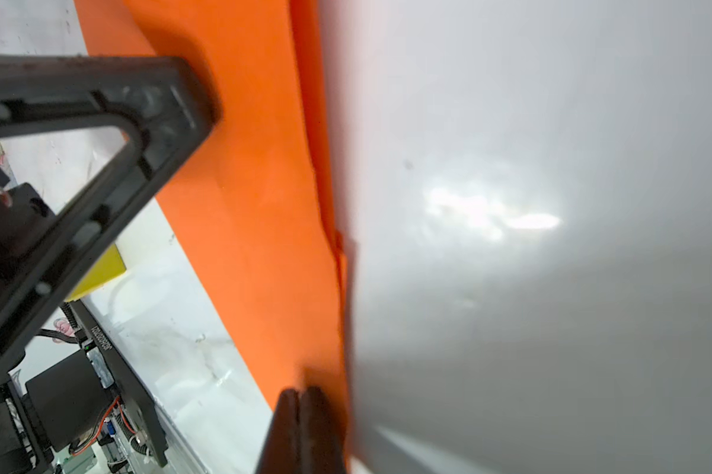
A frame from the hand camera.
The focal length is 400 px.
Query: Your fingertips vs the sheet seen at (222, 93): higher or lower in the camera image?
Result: Lower
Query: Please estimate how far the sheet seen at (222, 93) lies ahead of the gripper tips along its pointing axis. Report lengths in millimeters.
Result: 12 millimeters
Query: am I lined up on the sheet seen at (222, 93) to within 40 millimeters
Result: No
